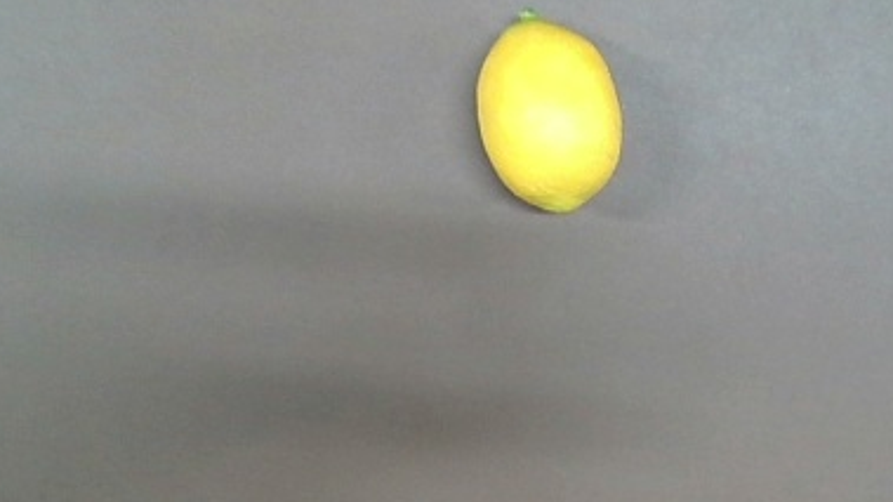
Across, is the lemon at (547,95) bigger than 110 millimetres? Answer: No
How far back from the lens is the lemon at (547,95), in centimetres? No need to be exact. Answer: 39 centimetres
